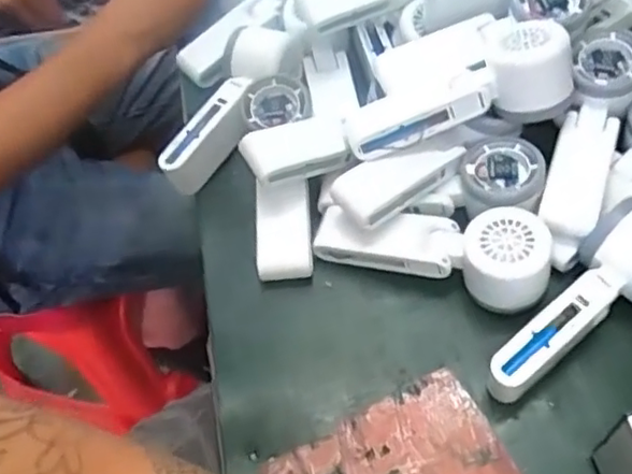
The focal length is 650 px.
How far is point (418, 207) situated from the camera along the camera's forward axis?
0.48m

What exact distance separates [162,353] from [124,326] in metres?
0.10

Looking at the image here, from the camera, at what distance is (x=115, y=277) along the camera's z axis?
750 mm

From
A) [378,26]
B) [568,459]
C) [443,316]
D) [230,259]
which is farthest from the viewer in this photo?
[378,26]

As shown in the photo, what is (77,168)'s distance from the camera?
0.80 meters

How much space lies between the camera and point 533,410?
424 mm

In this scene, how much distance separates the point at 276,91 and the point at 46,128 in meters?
0.20

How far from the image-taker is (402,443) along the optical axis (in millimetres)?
378

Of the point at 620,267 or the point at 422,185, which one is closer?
the point at 620,267

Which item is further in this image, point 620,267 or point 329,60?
point 329,60

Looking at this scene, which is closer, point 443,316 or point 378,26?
point 443,316

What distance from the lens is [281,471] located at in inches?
14.94

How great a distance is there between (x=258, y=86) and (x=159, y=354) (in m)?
0.61

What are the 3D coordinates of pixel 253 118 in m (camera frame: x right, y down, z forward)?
(-0.050, -0.094, 0.517)

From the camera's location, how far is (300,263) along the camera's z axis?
48.4 cm

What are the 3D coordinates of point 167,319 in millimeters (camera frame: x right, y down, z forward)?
(-220, 122, 968)

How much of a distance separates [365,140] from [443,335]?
0.15 m

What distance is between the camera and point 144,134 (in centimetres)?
97.2

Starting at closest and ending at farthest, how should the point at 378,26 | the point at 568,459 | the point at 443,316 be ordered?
the point at 568,459
the point at 443,316
the point at 378,26

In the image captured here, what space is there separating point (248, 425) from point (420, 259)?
0.532ft

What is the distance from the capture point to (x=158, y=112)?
945mm

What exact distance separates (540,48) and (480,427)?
9.90 inches

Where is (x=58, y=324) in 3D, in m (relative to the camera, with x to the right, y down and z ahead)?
(-0.322, 0.109, 0.824)
